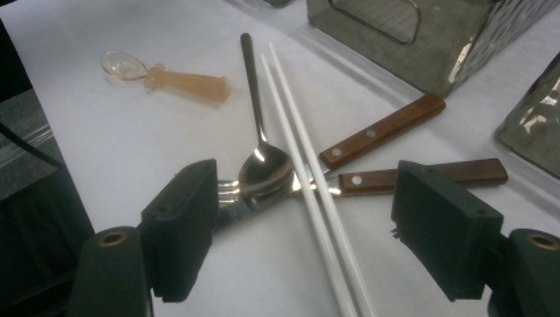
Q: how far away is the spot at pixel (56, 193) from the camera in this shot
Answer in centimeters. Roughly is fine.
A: 27 centimeters
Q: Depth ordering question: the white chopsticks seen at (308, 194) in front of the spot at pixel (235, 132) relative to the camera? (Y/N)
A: Y
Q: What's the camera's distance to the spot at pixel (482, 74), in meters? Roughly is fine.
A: 0.22 meters
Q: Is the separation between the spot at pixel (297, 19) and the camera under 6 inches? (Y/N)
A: N
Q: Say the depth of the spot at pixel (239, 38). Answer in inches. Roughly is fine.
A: 11 inches
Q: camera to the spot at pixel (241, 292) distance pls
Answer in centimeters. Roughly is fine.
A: 16 centimeters
